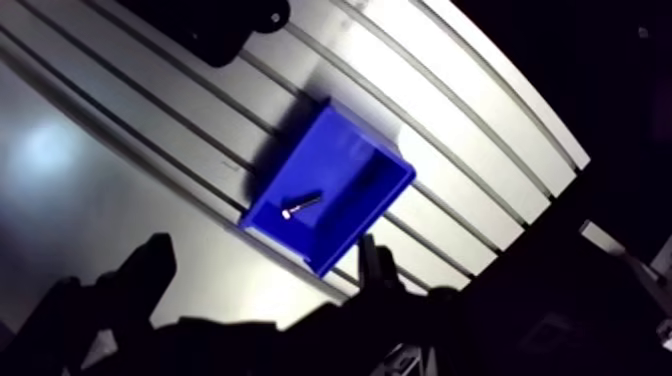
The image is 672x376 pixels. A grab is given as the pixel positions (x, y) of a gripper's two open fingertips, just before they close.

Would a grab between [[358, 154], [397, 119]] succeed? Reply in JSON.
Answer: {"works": true}

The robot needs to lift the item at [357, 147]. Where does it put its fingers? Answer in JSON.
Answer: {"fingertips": [[265, 165], [287, 182]]}

